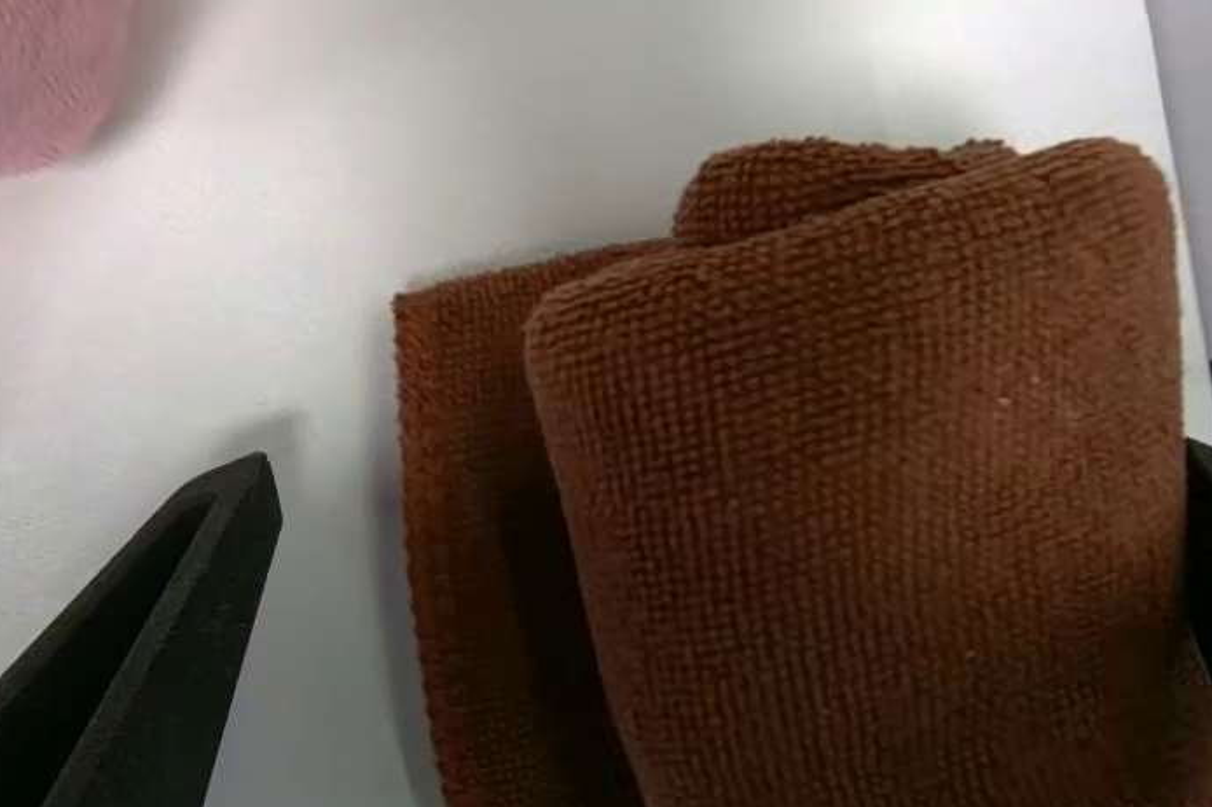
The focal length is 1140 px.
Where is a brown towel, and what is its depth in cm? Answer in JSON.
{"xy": [854, 402], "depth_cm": 9.9}
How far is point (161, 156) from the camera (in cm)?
13.1
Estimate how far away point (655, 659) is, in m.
0.11
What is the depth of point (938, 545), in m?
0.10
